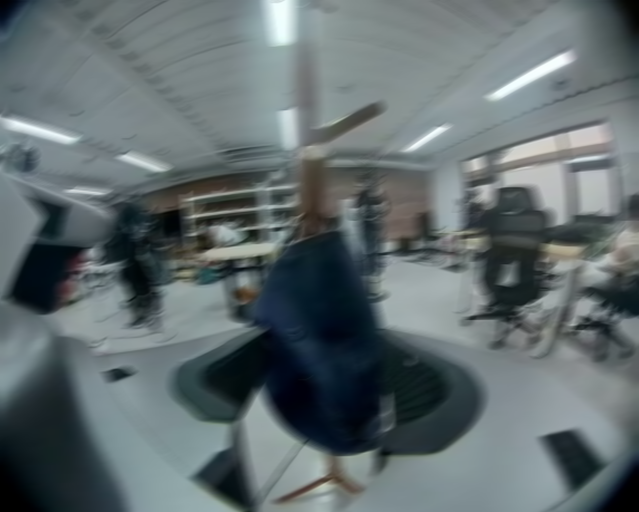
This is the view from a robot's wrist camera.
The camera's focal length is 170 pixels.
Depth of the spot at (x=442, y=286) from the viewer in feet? 6.5 feet from the camera.
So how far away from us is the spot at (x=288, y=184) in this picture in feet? 12.5 feet or so.
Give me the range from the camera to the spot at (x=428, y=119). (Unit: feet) Somewhere near 7.0 feet.
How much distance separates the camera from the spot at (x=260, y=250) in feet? About 5.0 feet.
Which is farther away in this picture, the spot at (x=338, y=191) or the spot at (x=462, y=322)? The spot at (x=338, y=191) is further away.
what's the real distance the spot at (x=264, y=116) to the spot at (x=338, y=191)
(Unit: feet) Roughly 8.0 feet.
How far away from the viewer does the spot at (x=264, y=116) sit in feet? About 7.2 feet from the camera.
